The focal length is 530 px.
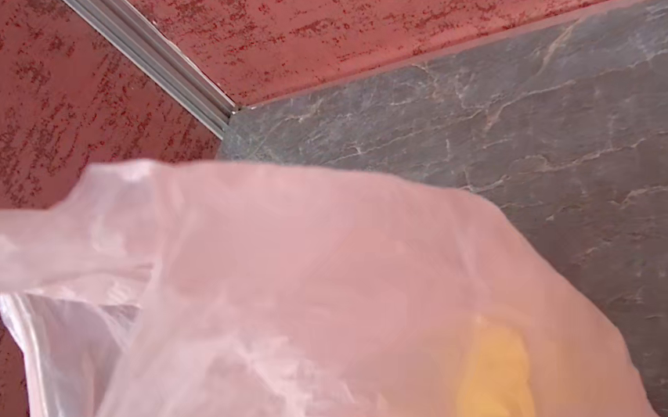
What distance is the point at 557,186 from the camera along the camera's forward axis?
368mm

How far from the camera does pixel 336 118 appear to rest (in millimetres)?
586

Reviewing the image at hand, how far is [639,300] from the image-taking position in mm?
289

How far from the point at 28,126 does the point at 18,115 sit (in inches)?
0.49

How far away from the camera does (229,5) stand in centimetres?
61.8

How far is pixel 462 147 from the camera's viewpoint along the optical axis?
447 millimetres

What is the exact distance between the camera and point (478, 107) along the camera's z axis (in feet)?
1.512

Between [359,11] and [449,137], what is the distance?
17.3cm

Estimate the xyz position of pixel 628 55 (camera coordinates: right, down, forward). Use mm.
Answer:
(220, -105, 388)

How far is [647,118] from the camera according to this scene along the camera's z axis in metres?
0.351

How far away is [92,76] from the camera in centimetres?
66.4

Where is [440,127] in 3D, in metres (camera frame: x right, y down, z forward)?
(0.097, -0.065, 0.479)

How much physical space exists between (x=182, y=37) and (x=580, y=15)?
454 mm

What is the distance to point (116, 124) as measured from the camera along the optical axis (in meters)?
0.679

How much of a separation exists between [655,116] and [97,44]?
0.594m

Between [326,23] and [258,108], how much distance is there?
15.3 centimetres

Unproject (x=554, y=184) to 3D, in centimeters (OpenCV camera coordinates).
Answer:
(16.0, -1.6, 37.0)

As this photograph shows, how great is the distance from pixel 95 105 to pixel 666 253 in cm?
60.8
